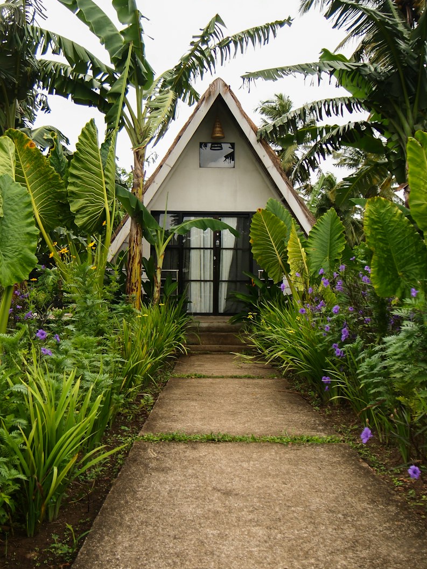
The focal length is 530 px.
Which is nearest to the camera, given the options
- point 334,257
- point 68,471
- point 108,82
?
point 68,471

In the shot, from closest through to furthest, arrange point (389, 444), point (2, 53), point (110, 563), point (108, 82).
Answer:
point (110, 563) < point (389, 444) < point (108, 82) < point (2, 53)

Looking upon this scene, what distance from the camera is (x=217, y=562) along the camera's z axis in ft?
7.39

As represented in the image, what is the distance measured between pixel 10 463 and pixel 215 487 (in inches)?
46.1

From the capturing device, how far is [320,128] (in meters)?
11.8

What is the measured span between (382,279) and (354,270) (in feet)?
5.85

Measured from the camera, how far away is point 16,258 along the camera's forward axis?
15.7ft

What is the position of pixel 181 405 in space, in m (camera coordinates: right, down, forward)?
(-0.30, 1.12, 4.96)

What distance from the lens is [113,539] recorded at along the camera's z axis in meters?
2.42

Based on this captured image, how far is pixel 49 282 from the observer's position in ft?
16.3

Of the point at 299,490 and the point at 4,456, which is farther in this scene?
the point at 299,490

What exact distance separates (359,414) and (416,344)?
1.36 m

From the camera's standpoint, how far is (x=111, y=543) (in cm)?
238

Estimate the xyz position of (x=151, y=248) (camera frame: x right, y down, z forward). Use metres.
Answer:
(-1.23, -0.72, 10.49)

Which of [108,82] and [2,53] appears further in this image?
[2,53]

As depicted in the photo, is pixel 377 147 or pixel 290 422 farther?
pixel 377 147

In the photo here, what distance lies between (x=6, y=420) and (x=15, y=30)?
8.86 meters

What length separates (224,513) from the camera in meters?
2.69

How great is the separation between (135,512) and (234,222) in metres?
8.21

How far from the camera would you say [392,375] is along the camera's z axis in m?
2.88

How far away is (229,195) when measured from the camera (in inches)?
412

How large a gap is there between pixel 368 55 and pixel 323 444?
62.2ft

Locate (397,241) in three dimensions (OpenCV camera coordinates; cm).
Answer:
(130, -30, 375)
